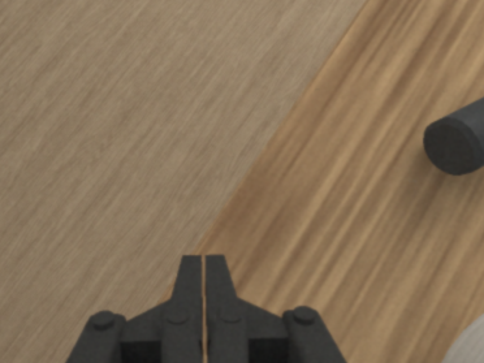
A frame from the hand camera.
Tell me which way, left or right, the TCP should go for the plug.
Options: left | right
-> right
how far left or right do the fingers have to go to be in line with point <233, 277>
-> Right: 1.1 cm.
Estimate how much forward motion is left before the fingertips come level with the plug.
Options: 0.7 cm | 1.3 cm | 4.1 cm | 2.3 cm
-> 4.1 cm
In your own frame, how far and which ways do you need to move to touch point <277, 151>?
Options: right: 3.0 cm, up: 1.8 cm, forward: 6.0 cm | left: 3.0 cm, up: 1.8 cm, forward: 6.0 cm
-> right: 3.0 cm, up: 1.8 cm, forward: 6.0 cm
